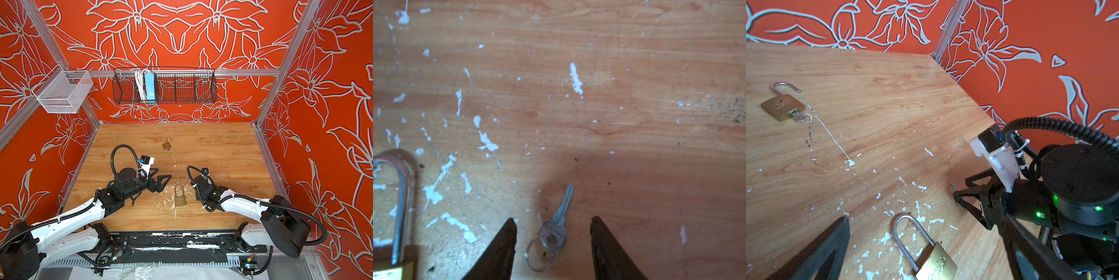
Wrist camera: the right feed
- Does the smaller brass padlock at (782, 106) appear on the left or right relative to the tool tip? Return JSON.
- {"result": "left"}
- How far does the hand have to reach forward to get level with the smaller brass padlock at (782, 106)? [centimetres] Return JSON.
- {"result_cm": 21.4}
